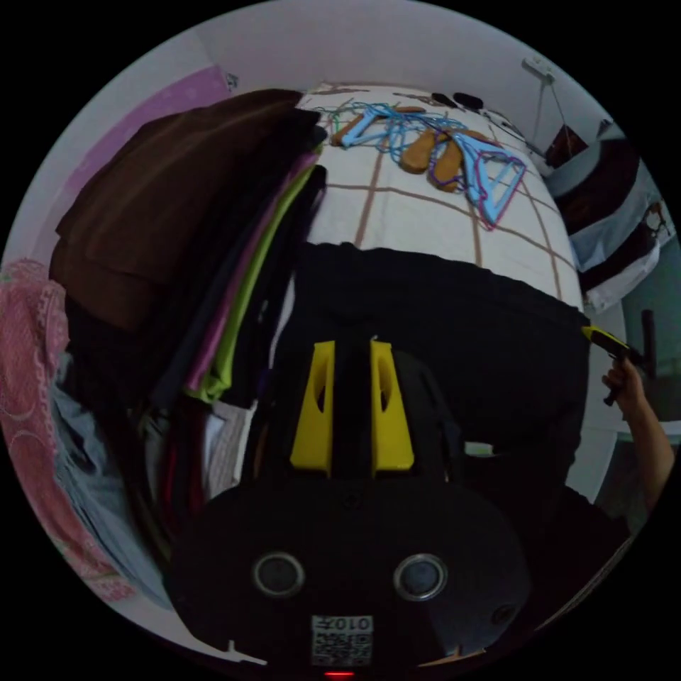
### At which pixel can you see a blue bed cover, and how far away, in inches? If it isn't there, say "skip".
skip

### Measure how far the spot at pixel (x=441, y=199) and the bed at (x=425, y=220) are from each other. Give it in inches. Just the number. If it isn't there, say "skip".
3

